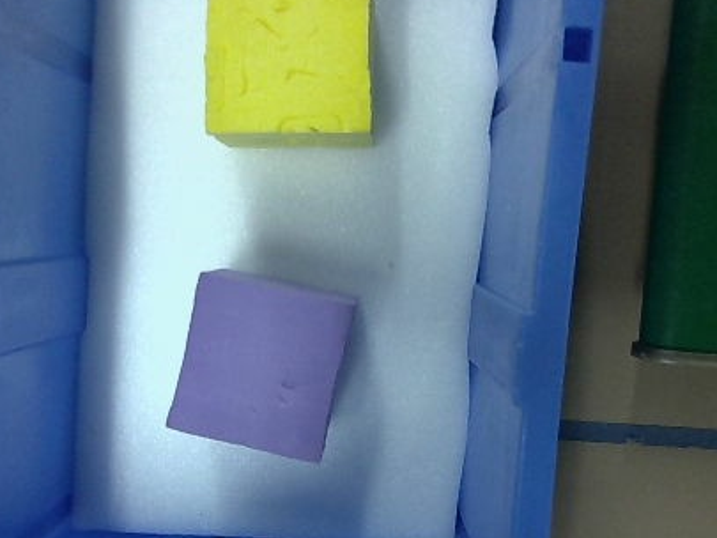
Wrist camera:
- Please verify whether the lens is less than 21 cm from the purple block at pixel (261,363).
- Nope
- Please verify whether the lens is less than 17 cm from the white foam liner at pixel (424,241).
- Nope
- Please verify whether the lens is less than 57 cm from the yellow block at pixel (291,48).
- Yep
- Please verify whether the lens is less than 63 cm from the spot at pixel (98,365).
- Yep
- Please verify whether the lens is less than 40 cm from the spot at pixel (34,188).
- Yep
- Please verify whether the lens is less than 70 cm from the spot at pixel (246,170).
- Yep
